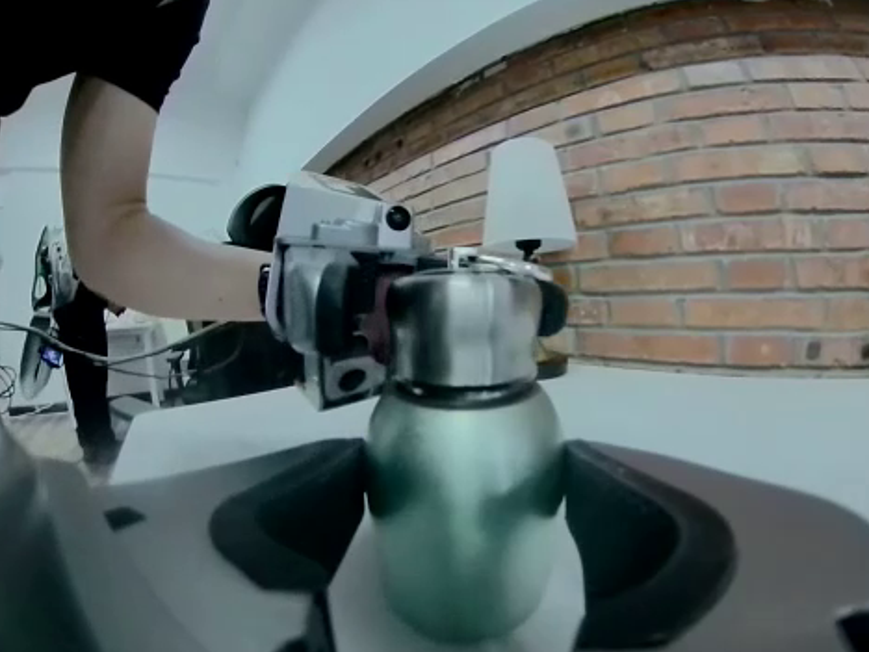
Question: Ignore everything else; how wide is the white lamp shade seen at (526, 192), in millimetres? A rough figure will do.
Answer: Just about 126 mm.

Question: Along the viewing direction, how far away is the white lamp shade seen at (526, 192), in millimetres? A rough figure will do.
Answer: Around 402 mm.

